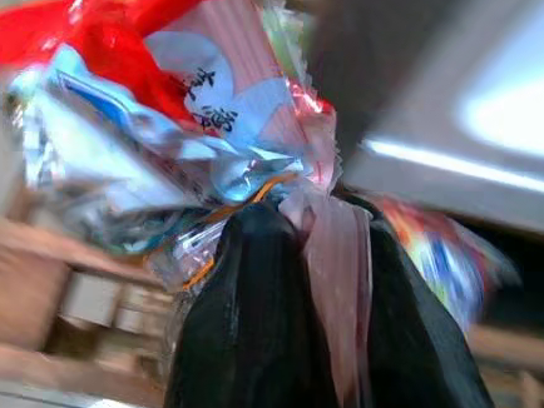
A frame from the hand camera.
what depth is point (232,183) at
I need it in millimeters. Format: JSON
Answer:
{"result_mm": 100}
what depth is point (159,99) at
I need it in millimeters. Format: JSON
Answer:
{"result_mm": 94}
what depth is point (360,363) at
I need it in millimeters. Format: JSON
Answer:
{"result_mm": 65}
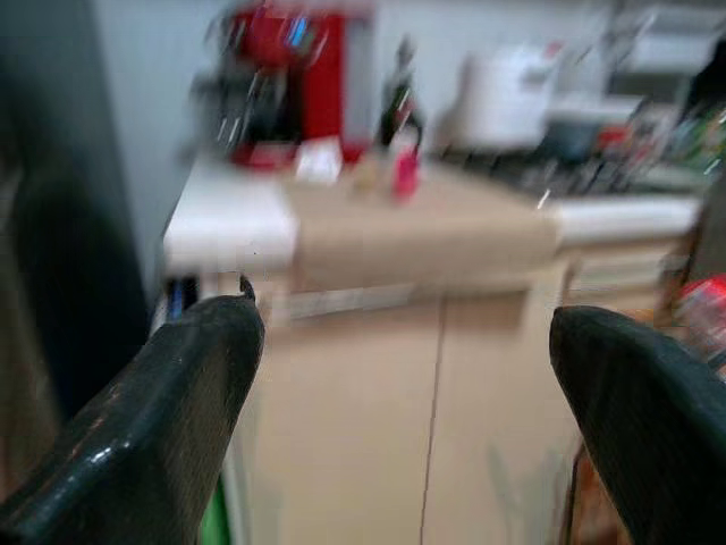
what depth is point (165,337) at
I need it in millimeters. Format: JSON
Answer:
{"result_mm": 74}
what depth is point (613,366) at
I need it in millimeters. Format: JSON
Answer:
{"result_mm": 79}
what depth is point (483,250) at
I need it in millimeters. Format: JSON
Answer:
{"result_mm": 552}
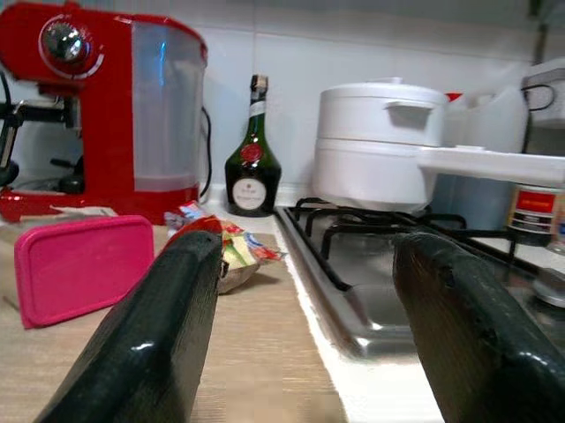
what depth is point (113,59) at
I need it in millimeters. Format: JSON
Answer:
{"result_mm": 454}
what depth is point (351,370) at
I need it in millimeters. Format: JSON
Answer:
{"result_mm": 209}
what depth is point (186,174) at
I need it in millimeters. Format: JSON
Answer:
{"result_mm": 539}
